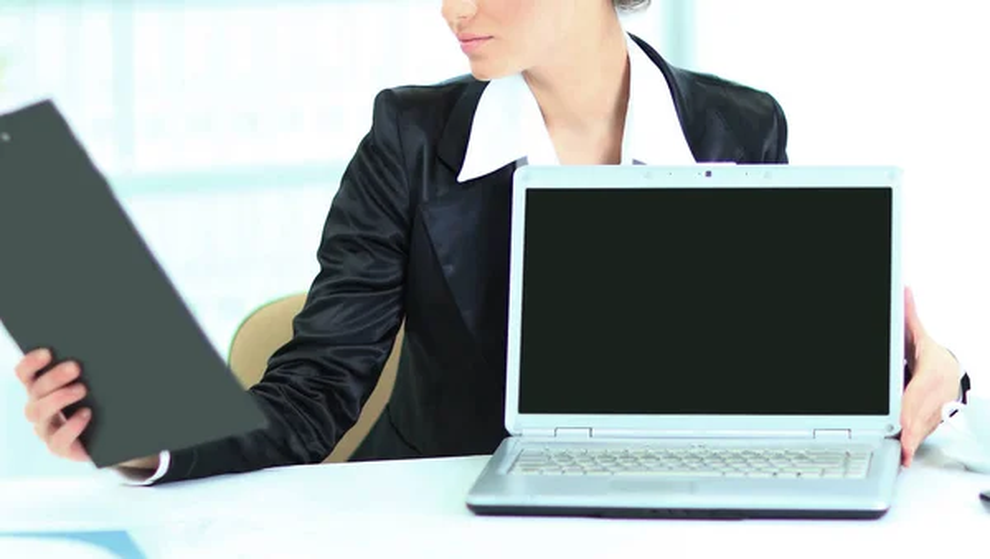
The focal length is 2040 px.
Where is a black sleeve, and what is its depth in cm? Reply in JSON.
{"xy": [332, 322], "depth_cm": 205.9}
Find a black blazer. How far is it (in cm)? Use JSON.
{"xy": [433, 281], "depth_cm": 213.3}
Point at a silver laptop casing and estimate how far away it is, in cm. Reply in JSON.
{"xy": [695, 426], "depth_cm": 180.8}
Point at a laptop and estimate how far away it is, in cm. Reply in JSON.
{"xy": [702, 343], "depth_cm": 181.8}
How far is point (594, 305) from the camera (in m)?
1.83
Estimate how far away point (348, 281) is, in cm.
208.1
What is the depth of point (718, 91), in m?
2.27
